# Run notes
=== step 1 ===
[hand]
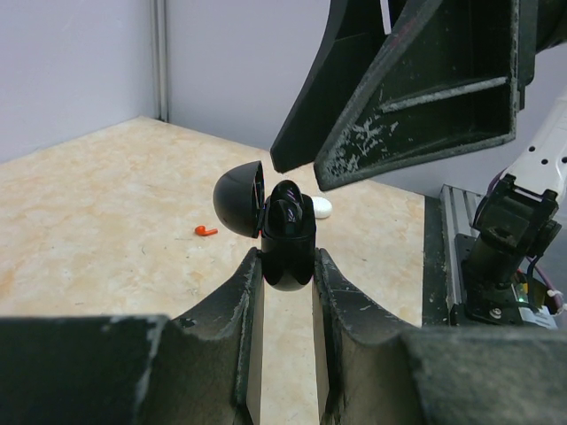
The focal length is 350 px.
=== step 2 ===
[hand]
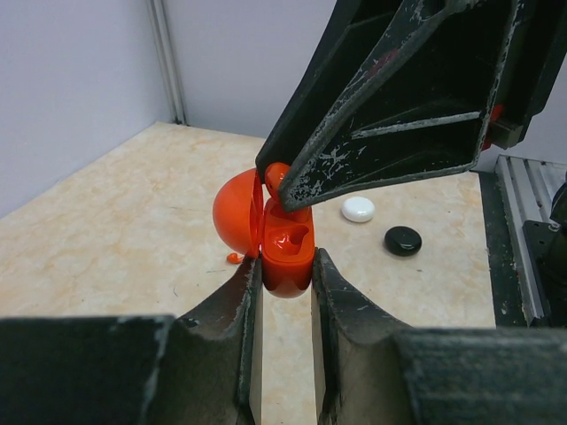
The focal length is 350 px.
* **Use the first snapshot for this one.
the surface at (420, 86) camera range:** 0.128 m.
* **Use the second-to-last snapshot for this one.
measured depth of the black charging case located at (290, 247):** 0.124 m.
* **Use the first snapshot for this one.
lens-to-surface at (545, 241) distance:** 0.423 m.
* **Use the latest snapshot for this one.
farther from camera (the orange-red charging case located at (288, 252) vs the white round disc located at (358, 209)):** The white round disc.
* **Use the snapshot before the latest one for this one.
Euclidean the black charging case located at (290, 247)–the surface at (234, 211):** 0.024 m.
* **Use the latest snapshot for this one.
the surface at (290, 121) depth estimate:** 0.136 m.
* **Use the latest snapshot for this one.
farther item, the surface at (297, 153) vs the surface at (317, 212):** The surface at (317, 212).
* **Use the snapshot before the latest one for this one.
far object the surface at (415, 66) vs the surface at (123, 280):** The surface at (123, 280).
